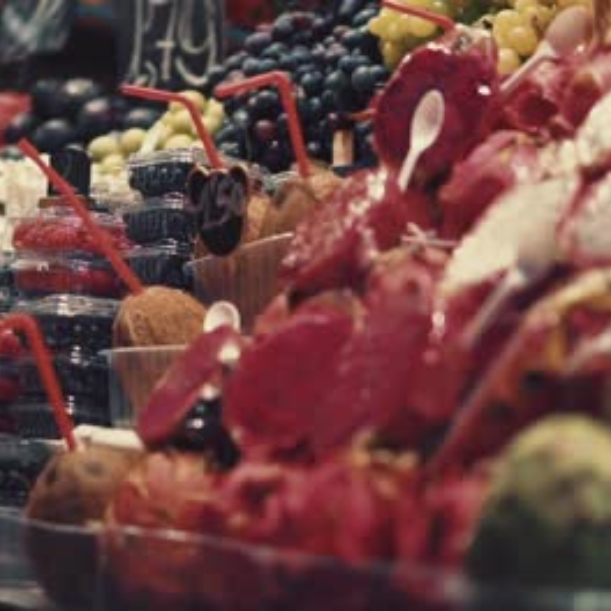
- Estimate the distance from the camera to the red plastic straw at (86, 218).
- 2.07 meters
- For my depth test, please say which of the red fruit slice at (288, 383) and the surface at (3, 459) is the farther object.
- the surface at (3, 459)
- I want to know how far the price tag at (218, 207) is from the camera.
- 2.05 meters
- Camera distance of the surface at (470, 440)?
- 1.50 meters
